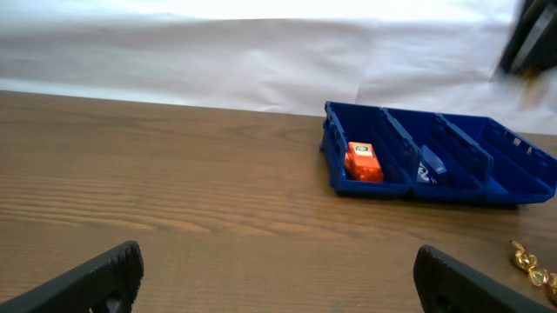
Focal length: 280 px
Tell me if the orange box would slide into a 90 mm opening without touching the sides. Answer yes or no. Yes.
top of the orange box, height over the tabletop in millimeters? About 54 mm.
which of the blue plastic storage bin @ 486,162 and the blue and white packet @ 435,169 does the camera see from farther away The blue and white packet.
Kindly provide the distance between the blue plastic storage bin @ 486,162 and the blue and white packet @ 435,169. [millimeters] About 70 mm.
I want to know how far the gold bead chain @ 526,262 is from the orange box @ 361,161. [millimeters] About 211 mm.
